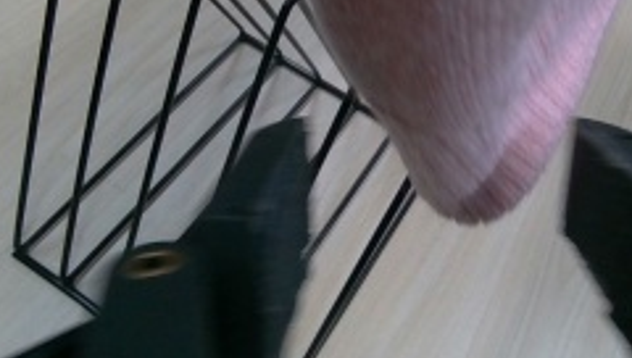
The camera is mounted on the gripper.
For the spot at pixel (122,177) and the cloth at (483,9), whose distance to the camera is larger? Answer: The spot at pixel (122,177).
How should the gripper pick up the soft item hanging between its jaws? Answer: Close the jaws gently around it and lift it clear of the wires so that it doesn't snag.
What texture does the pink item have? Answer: Fine ribbed lines
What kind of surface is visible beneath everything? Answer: It is a pale surface with a light wood-like grain.
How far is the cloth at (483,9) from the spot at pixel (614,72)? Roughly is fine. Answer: 40 centimeters.
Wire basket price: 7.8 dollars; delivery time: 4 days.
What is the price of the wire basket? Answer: The wire basket costs 7.8 dollars.
